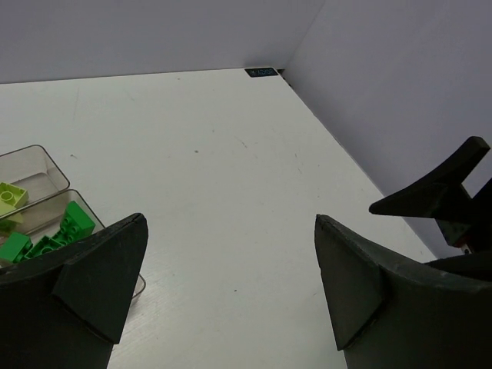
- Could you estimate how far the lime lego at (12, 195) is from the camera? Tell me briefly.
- The estimated depth of the lime lego at (12, 195) from the camera is 37.5 cm.
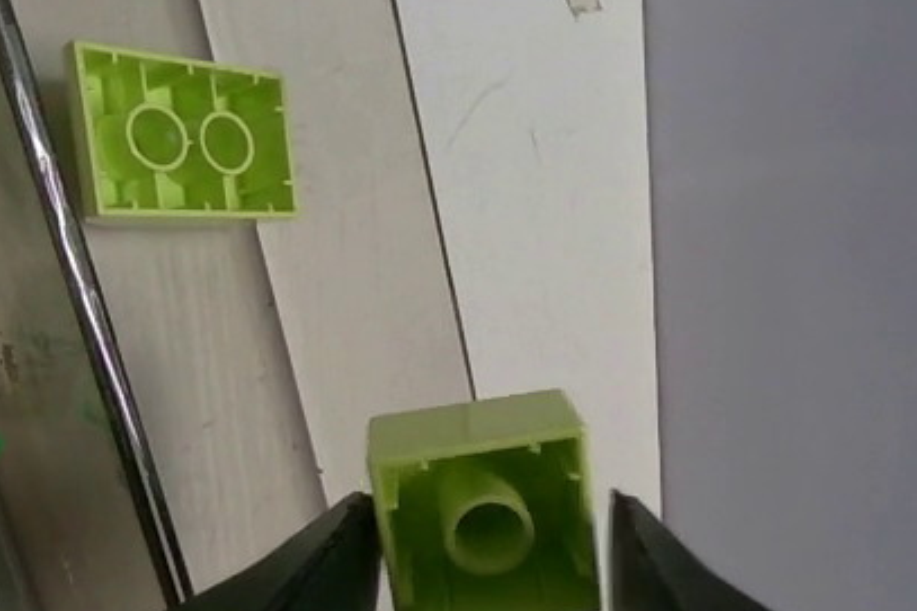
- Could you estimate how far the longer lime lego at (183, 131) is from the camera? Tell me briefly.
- The estimated depth of the longer lime lego at (183, 131) from the camera is 17.8 cm.
